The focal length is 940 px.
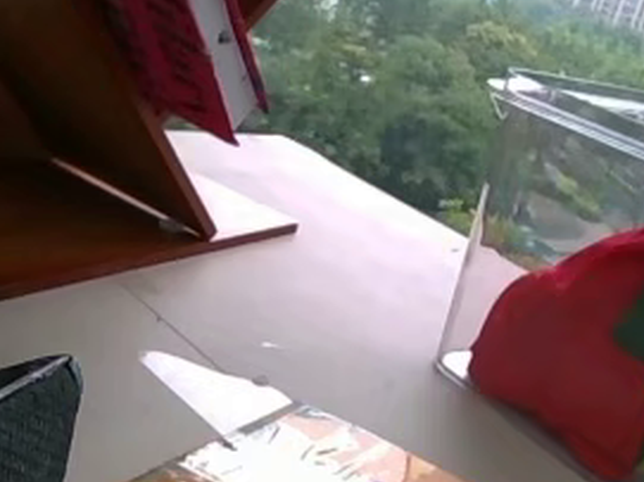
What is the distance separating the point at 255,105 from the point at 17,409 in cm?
39.0

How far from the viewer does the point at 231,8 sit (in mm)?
425

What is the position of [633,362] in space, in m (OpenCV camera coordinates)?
(0.136, 0.053, 0.406)

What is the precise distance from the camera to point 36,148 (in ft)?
2.070

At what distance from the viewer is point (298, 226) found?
2.105 ft

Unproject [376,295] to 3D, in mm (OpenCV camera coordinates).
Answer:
(33, 34, 571)

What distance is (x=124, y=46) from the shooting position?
470mm

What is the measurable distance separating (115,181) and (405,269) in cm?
20.0

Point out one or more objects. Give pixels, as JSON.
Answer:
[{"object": "slanted panel", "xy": [43, 65]}]

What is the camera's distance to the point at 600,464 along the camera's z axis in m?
0.415

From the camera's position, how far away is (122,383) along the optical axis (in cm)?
40.4

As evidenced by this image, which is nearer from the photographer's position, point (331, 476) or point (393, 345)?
point (331, 476)

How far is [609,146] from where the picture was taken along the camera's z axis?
1.390 ft

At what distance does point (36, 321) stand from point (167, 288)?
8.7 centimetres

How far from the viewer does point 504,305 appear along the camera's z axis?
18.31 inches

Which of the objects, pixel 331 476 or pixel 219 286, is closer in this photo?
pixel 331 476

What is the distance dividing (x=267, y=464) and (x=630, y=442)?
0.171 metres
